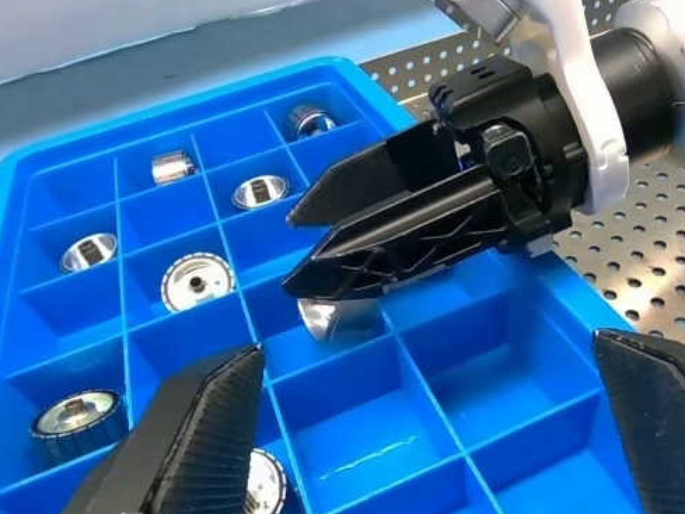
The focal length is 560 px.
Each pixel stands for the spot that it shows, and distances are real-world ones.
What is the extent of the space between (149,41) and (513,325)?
51.8cm

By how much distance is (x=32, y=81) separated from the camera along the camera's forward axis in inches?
22.20

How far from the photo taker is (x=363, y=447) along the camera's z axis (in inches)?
9.00

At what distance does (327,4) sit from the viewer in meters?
0.597

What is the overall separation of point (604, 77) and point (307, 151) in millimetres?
201

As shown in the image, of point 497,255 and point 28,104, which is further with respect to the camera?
point 28,104

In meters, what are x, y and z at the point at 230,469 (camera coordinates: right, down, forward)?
(-0.017, 0.032, 0.082)

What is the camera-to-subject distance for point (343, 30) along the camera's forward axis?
549mm

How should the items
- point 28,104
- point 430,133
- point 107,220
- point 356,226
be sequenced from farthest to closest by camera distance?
point 28,104 > point 107,220 > point 430,133 > point 356,226

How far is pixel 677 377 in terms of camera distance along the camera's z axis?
0.244 feet

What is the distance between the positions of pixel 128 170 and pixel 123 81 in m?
0.219

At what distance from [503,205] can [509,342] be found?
0.103m

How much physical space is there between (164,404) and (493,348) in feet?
0.653

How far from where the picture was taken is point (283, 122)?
386 mm

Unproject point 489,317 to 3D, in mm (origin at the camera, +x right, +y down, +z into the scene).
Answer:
(64, 26, 237)

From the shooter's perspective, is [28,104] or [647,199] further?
[28,104]

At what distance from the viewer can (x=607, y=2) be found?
46.6 centimetres

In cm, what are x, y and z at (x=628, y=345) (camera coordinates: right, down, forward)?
(4.9, 1.5, 9.1)

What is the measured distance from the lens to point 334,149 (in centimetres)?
34.6

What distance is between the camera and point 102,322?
0.980 ft

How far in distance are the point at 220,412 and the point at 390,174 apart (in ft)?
0.546

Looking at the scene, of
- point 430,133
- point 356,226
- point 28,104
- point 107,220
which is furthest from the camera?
point 28,104

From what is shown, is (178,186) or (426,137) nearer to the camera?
(426,137)
